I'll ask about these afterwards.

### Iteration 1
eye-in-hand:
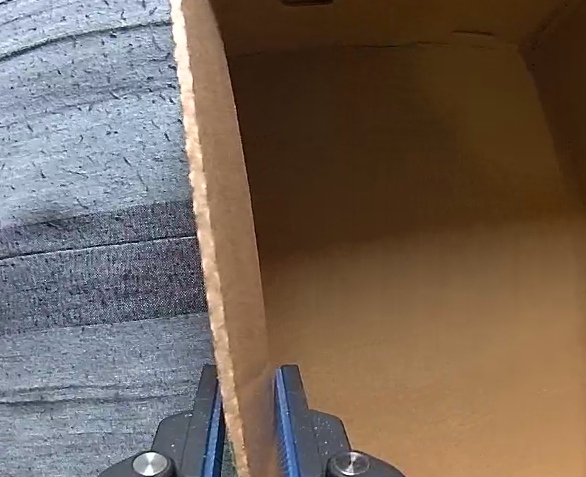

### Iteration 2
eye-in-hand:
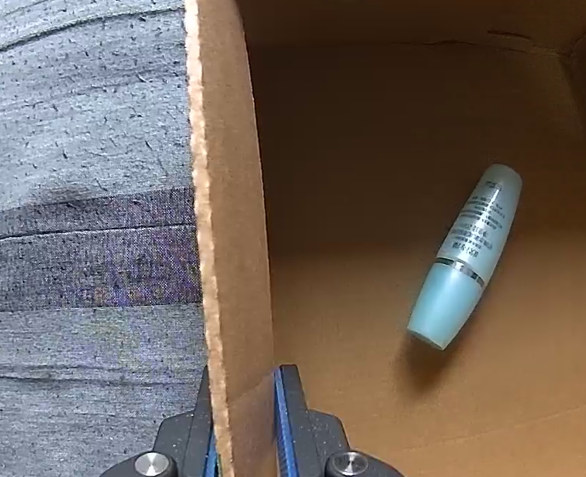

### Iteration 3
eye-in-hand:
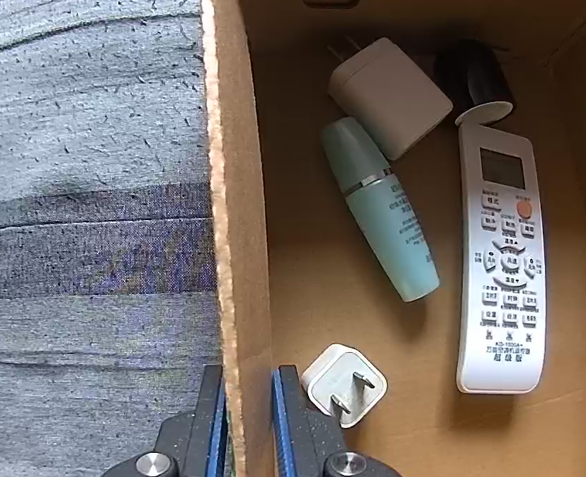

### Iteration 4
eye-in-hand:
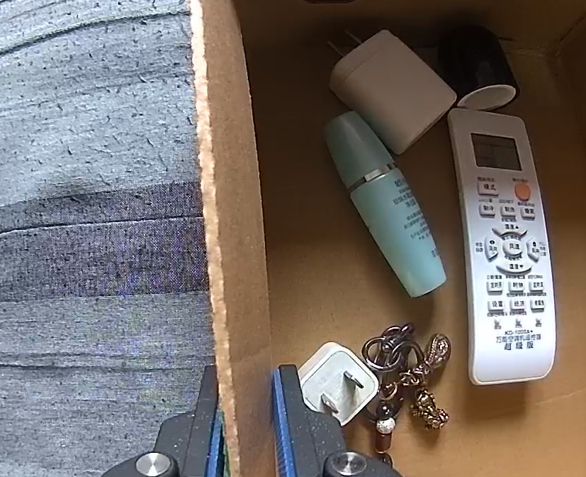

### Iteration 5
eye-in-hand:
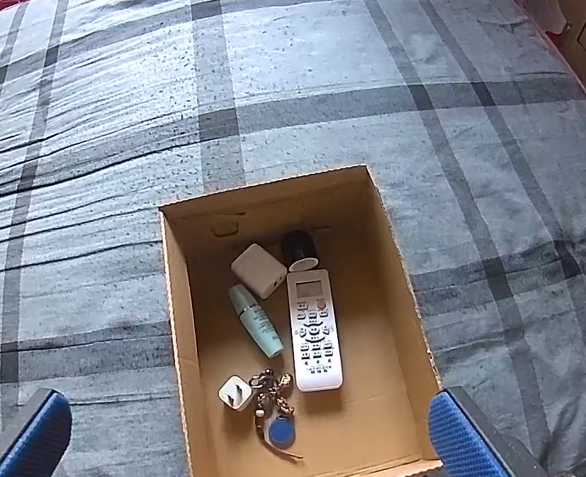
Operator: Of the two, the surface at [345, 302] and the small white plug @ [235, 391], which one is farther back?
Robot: the surface at [345, 302]
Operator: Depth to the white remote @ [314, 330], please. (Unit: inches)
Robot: 17.7 inches
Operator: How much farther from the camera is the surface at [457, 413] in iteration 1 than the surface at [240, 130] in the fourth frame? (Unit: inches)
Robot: 2.8 inches
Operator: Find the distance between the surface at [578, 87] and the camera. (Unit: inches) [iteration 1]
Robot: 8.1 inches
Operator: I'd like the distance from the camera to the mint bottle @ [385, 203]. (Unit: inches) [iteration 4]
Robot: 7.3 inches
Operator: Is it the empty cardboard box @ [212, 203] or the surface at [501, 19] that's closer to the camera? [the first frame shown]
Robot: the empty cardboard box @ [212, 203]
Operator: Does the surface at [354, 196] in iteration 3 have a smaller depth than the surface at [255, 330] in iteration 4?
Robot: no
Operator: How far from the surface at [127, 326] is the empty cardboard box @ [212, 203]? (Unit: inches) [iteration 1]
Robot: 4.9 inches
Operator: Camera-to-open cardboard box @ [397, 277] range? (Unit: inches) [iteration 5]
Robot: 16.1 inches
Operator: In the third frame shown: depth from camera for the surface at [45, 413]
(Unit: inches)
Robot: 7.2 inches
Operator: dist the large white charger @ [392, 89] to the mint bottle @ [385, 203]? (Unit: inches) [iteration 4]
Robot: 2.2 inches
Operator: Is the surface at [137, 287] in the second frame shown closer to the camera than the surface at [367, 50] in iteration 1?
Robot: yes
